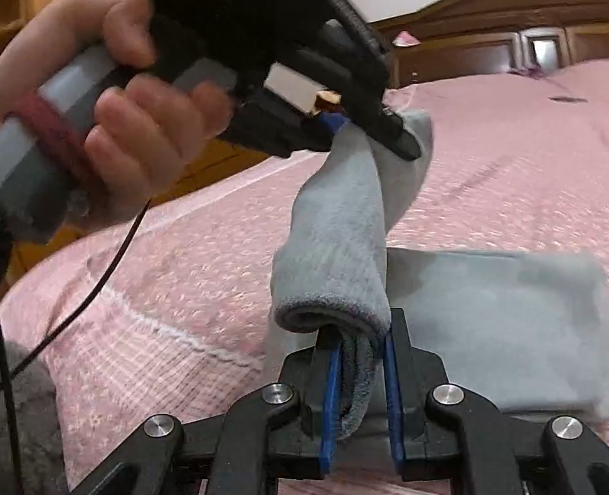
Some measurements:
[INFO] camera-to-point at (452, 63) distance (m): 1.81
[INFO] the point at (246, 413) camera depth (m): 0.07
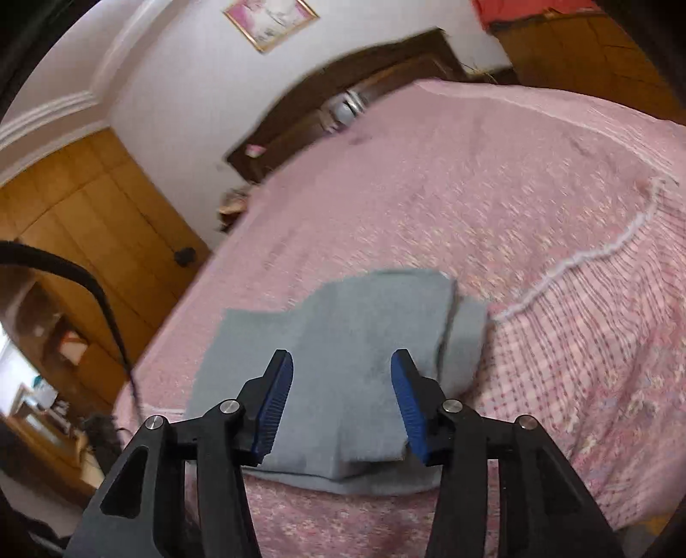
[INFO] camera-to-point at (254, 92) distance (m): 1.69
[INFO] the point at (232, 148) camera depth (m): 2.01
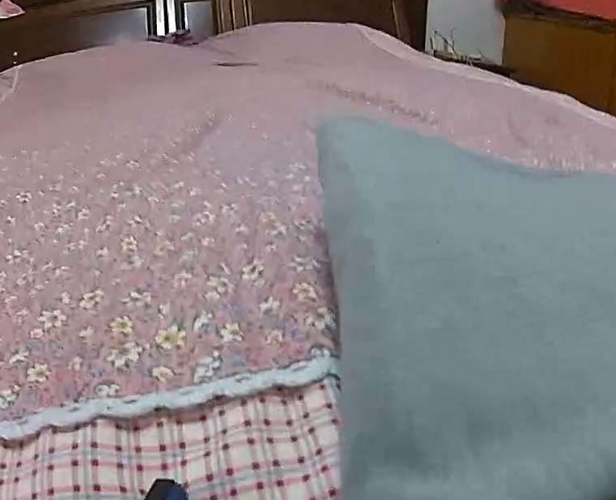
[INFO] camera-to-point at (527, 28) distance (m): 2.28
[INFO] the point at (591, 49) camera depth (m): 1.95
